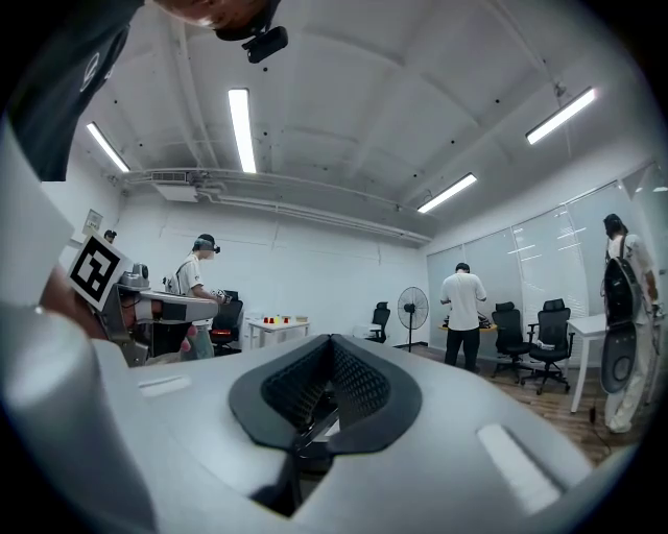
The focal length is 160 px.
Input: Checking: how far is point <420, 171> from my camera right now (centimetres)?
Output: Roughly 302.4 cm
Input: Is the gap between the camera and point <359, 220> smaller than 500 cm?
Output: Yes
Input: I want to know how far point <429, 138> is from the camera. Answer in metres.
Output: Roughly 2.193 m
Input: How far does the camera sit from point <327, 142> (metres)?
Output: Roughly 2.573 m
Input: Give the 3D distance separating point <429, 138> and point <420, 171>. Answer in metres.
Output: Roughly 0.887 m
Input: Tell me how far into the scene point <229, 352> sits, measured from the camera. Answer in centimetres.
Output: Roughly 240.9 cm
